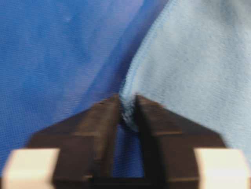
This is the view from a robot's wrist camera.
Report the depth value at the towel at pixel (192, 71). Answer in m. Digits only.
0.188
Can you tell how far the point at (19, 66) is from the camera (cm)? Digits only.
17.1
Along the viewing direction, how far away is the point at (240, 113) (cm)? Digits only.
18.2
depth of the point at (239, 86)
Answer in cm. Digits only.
18.6
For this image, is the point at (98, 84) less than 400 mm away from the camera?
Yep
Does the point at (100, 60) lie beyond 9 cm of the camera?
Yep
